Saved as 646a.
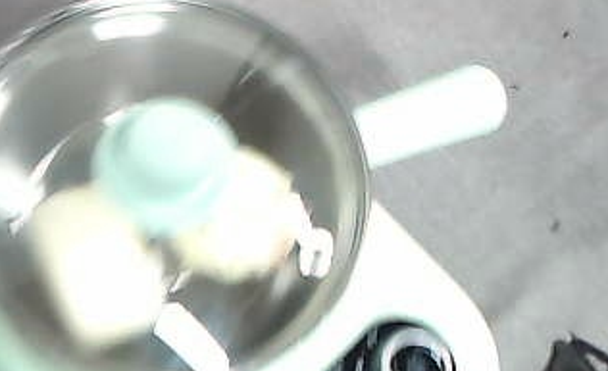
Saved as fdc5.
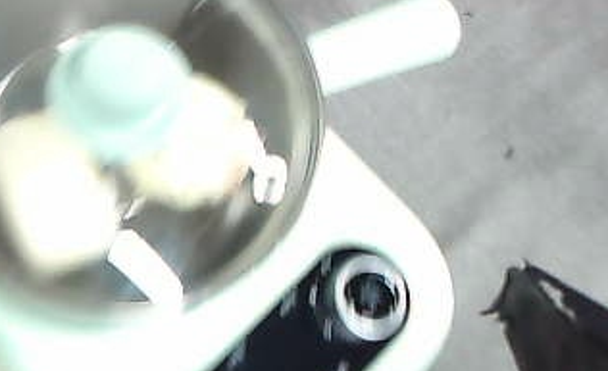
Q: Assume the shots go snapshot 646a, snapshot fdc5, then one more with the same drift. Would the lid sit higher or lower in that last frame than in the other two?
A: Higher.
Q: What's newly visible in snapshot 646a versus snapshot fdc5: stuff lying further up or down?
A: Up.
